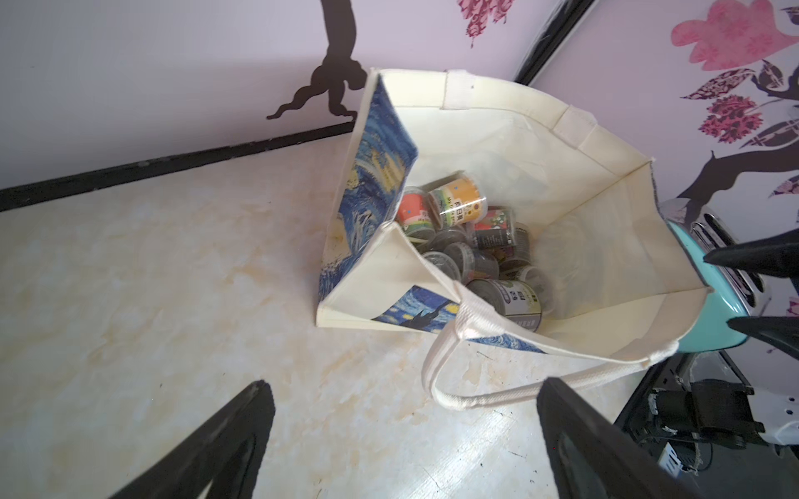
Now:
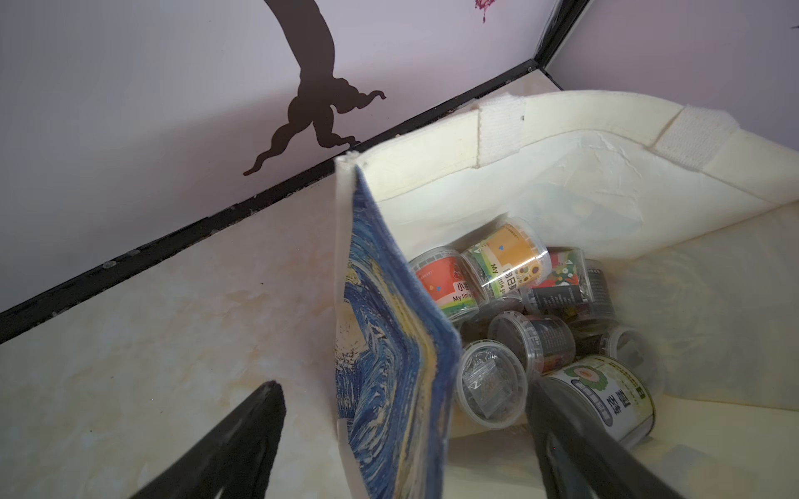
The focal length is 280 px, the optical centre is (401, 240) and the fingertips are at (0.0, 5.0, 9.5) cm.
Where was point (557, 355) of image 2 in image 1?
[485, 274]
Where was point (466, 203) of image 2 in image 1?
[435, 139]
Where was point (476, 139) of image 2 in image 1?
[443, 89]
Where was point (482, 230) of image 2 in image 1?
[445, 179]
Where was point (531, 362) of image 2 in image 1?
[466, 272]
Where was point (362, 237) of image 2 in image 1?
[370, 132]
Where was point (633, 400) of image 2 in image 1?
[527, 299]
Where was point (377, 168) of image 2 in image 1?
[388, 81]
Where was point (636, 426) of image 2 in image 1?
[526, 314]
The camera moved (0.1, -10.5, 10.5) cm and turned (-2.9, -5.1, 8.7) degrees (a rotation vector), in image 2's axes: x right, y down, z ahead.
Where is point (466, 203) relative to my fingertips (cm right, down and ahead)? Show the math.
In image 1: (435, 139)
Lens distortion: small, but non-square pixels can throw off triangulation
Depth ≈ 21.7 cm
Right of the camera ≈ 5.1 cm
Down from the camera ≈ -2.7 cm
From the fingertips = (right, down, depth) - fingertips = (5.1, -2.7, 21.7) - (0.0, 5.0, 9.5) = (5.1, -7.7, 12.2) cm
Between the fingers? no
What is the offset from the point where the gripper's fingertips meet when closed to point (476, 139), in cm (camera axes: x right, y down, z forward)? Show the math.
In image 1: (443, 89)
Lens distortion: small, but non-square pixels can throw off triangulation
Depth ≈ 16.2 cm
Right of the camera ≈ 4.3 cm
Down from the camera ≈ -5.5 cm
From the fingertips = (right, down, depth) - fingertips = (4.3, -5.5, 16.2) - (0.0, 5.0, 9.5) = (4.3, -10.5, 6.7) cm
Between the fingers? no
